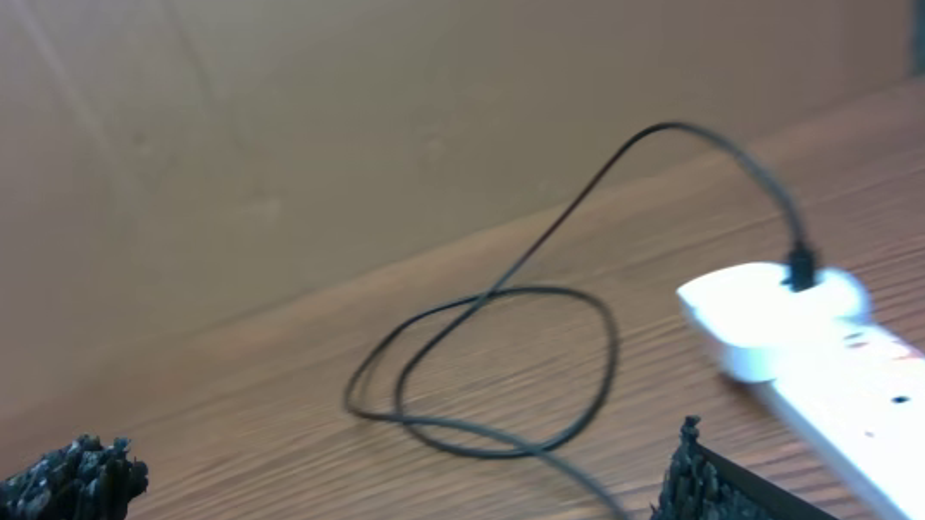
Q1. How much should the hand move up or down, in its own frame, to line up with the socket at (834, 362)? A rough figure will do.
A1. 8 cm down

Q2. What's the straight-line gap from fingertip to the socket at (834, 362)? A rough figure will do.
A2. About 28 cm

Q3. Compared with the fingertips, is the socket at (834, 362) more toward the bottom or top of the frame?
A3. Top

